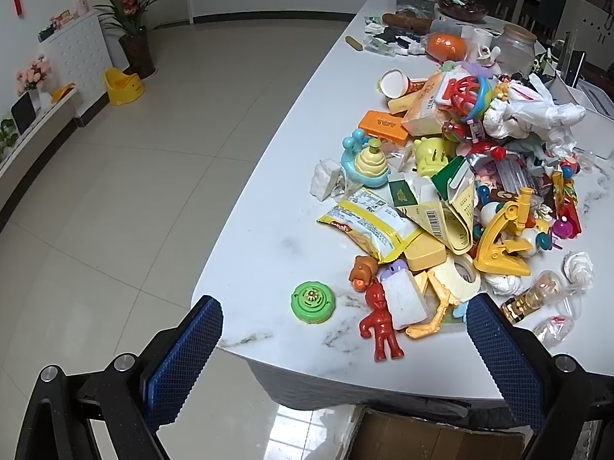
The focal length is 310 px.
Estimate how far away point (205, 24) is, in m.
3.02
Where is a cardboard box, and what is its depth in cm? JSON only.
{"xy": [398, 457], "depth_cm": 73.5}
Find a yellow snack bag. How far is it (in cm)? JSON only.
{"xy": [381, 231], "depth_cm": 34.6}
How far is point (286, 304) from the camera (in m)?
0.33
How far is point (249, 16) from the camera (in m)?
3.02
